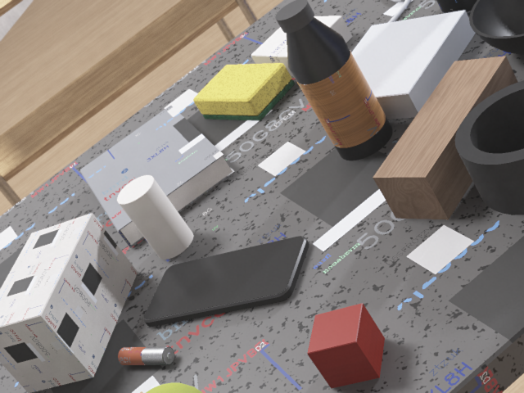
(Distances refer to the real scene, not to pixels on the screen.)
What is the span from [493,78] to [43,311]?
0.400 m

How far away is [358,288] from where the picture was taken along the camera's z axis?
763mm

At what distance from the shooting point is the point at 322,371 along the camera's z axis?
68.4 centimetres

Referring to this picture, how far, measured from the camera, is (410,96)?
2.935 feet

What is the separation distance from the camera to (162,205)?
2.995 ft

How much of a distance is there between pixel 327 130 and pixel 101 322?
0.836 ft

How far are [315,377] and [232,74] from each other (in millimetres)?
480

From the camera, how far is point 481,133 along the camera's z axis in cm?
77.2

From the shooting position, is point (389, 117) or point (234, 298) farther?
point (389, 117)

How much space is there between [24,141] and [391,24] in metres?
1.085

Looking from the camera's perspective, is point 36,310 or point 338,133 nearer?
point 36,310

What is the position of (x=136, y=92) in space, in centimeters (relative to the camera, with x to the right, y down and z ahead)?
(-39.8, -32.8, 326.4)

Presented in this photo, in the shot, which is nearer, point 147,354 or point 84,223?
point 147,354

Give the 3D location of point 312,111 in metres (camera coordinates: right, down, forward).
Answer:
(0.050, -0.083, 1.016)

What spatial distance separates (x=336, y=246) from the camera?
2.686 feet

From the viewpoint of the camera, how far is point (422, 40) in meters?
0.954

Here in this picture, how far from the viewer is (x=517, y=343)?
2.124 ft
